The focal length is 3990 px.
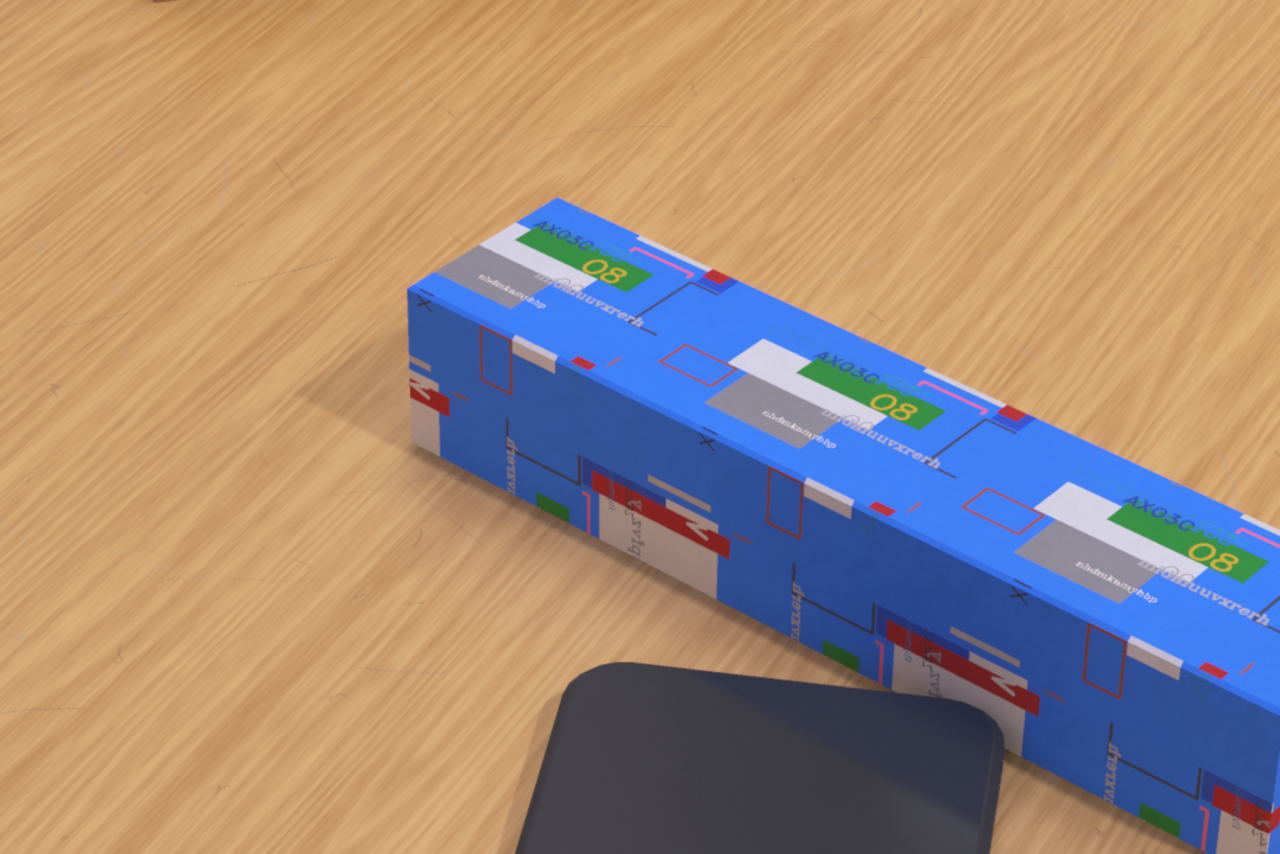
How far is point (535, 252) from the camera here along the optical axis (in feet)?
2.443

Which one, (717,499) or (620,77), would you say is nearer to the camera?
(717,499)

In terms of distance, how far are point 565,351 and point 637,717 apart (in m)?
0.076

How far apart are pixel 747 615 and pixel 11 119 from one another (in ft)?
0.756

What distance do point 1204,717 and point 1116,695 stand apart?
1.7cm

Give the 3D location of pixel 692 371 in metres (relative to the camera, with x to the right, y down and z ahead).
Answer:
(0.009, -0.010, 0.713)

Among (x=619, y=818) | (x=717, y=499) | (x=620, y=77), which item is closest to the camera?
(x=619, y=818)

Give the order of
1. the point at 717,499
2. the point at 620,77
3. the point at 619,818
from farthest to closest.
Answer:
the point at 620,77 → the point at 717,499 → the point at 619,818

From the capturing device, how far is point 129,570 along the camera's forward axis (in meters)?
0.723

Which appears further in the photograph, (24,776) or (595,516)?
(595,516)

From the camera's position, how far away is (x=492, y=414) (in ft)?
2.413

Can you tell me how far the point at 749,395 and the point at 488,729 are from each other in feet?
0.249

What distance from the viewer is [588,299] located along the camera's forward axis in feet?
2.401

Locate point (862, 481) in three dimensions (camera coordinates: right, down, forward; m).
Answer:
(0.038, 0.009, 0.686)

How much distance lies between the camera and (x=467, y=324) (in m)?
0.728

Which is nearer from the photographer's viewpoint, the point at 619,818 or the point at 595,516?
the point at 619,818

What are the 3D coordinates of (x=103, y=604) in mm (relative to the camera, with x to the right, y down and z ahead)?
(-96, 32, 715)

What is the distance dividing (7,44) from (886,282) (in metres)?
0.211

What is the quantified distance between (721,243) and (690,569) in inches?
4.59

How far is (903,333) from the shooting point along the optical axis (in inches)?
31.06

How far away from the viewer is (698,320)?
72.6 centimetres

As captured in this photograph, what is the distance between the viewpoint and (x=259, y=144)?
84.5 cm

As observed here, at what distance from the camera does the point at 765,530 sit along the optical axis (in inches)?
27.52
